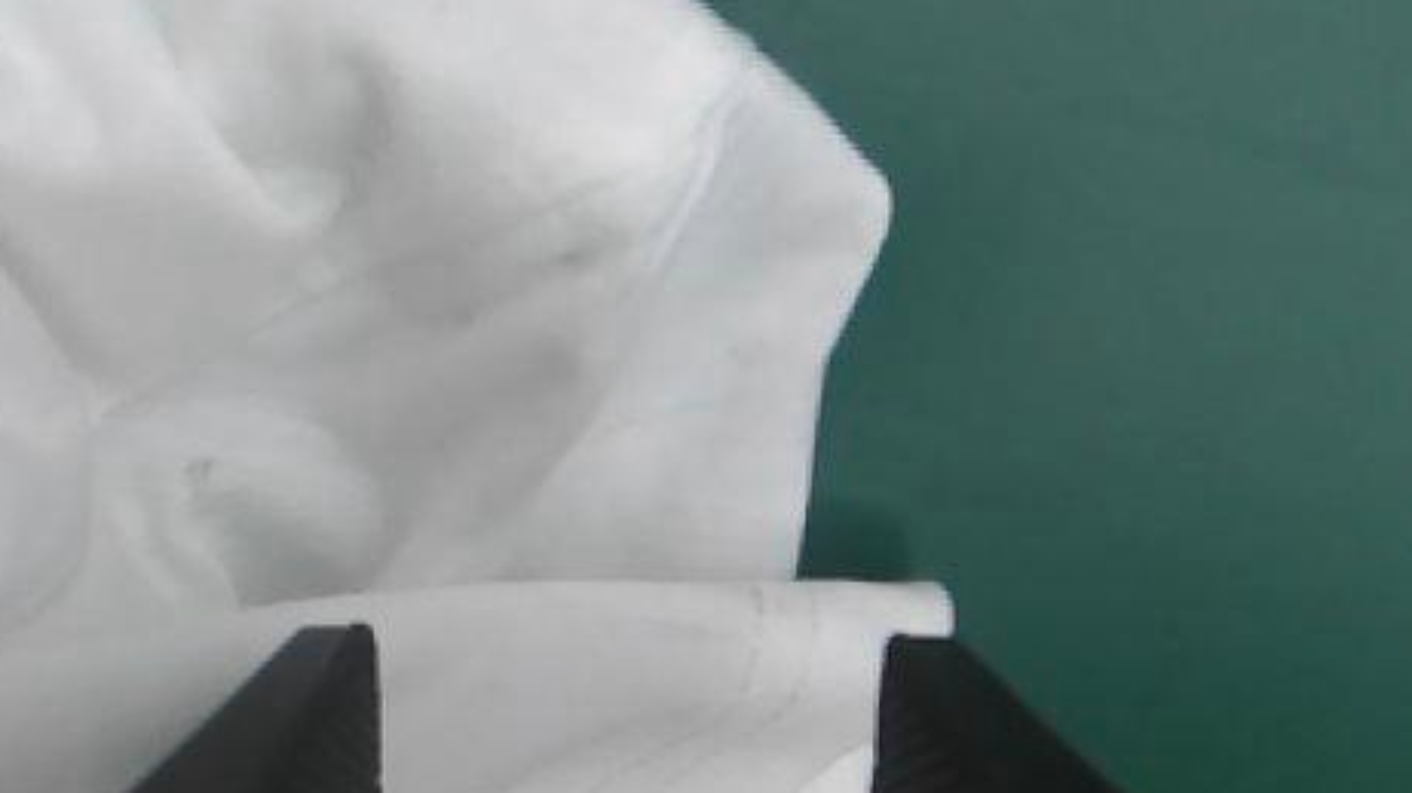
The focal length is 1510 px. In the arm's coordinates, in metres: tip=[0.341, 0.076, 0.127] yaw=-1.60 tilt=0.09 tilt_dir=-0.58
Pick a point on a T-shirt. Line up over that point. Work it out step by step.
T-shirt: at (252, 292)
Going straight down, the gripper lands at: (612, 583)
Offset right in the picture ≈ -0.035 m
Offset up in the picture ≈ 0.028 m
Picture right, in the arm's axes = (cos(yaw), sin(yaw)) = (cos(-1.60), sin(-1.60)) = (-0.029, -1.000)
Picture up, in the arm's axes = (-sin(yaw), cos(yaw)) = (1.000, -0.029)
Move = offset right · picture right + offset up · picture up = -0.035 · (-0.029, -1.000) + 0.028 · (1.000, -0.029) = (0.029, 0.034) m
Target = tip + move = (0.341, 0.076) + (0.029, 0.034) = (0.370, 0.110) m
Distance to move = √(0.029² + 0.034²) = 0.045 m
Lined up to begin with (within 0.02 m)? 0.045 ≥ 0.02, so no
